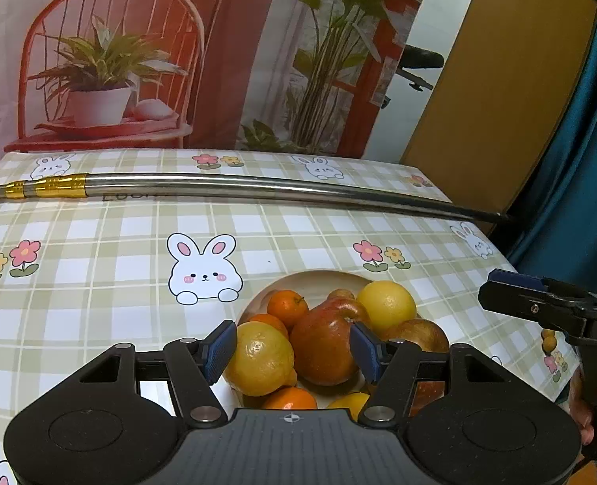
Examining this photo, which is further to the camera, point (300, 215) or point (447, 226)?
point (447, 226)

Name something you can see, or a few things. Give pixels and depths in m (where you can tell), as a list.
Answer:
- table (101, 243): 0.243 m
- cream bowl (314, 276): 0.261 m
- red apple (323, 346): 0.180 m
- small orange (287, 305): 0.218 m
- blue curtain (566, 196)
- lemon (260, 360): 0.152 m

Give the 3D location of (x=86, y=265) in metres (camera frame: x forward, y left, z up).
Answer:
(0.220, 0.194, -0.019)

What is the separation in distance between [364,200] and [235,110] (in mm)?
367

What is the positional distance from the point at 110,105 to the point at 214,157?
0.28 m

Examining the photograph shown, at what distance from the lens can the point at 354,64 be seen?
604 mm

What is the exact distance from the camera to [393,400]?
0.208 feet

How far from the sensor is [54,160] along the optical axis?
321 millimetres

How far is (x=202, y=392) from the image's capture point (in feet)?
0.22

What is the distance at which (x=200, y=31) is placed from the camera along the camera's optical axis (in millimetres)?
430

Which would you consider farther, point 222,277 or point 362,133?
point 362,133

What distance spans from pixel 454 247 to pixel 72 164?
1.945 feet

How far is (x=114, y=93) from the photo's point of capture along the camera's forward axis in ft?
1.44

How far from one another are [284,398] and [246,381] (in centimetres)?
2.8

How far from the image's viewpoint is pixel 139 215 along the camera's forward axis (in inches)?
11.29

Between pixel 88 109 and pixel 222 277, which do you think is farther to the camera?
pixel 88 109

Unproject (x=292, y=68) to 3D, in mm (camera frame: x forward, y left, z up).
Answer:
(564, 12, 380)

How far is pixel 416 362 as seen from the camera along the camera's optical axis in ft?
0.27
